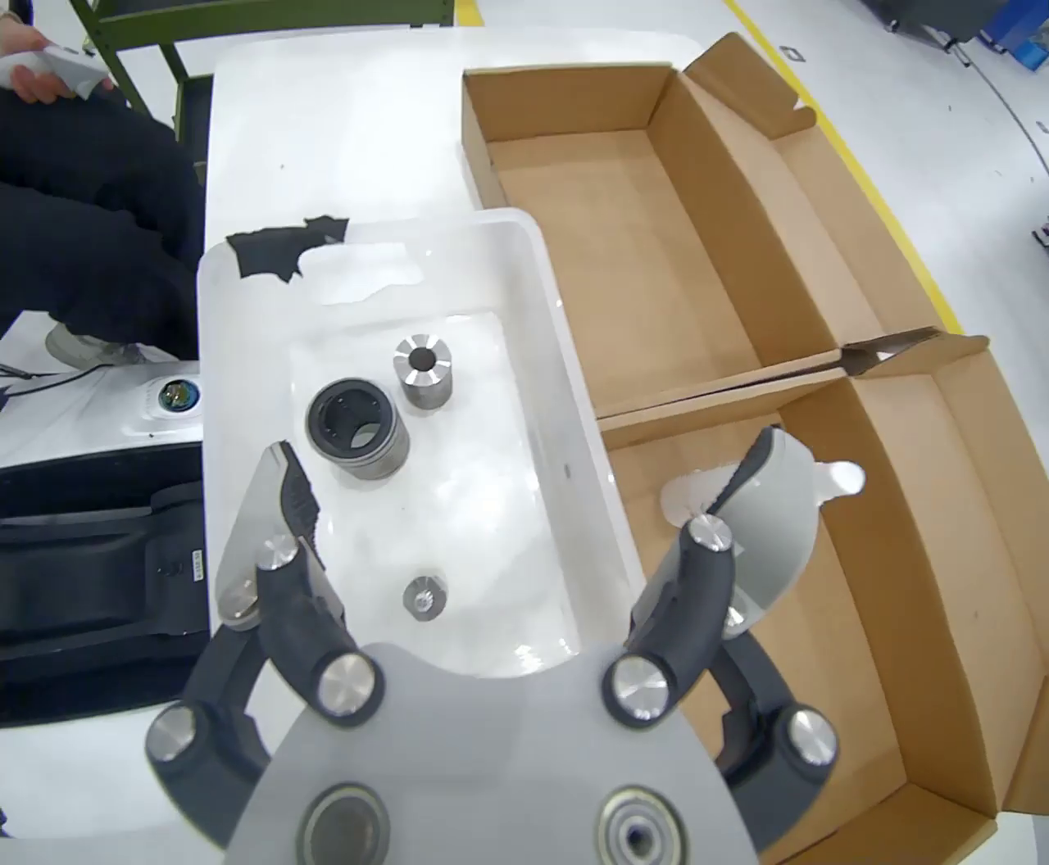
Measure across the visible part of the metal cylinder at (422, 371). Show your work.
Real size ≈ 3.7 cm
Opposite edges: (396, 371), (451, 371)
Size in pixels = 451 − 396 = 55 px
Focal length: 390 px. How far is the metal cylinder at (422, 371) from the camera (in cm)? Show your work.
Distance = focal length × real size / size in pixels = 390 × 3.7 / 55 = 26.2 cm
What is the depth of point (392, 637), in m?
0.253
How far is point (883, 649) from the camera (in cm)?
26.9
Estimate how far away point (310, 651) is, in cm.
6.6
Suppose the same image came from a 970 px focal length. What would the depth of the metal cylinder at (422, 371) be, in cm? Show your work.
Distance = focal length × real size / size in pixels = 970 × 3.7 / 55 = 65.3 cm
